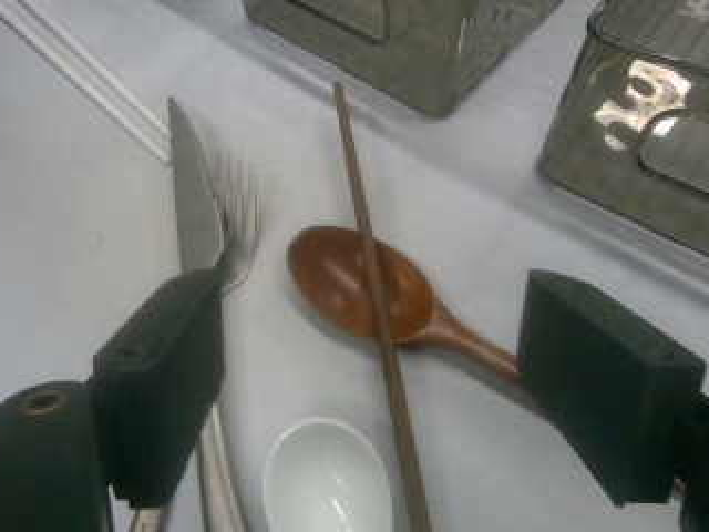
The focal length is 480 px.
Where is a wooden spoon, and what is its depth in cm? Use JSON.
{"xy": [326, 256], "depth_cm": 19.7}
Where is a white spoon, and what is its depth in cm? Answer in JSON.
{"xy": [326, 488], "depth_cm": 16.4}
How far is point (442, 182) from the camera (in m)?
0.231
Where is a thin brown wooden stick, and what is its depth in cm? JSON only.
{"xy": [410, 475], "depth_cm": 16.5}
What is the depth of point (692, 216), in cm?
18.6
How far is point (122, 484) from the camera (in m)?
0.068
